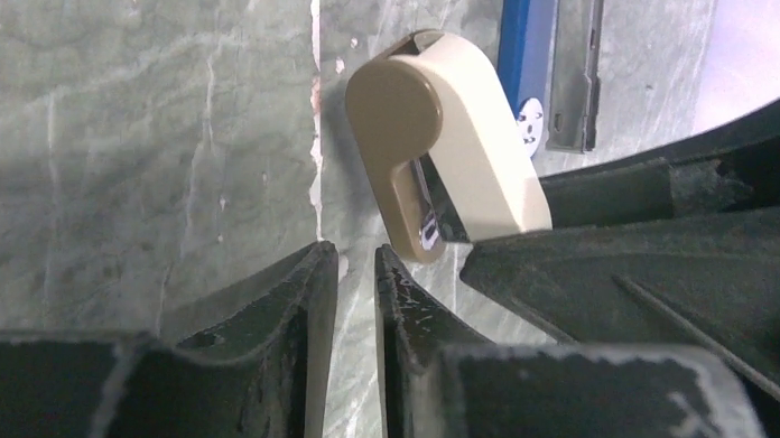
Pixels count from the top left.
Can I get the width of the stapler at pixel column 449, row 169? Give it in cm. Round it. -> 4
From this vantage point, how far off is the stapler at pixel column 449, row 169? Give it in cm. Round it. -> 12
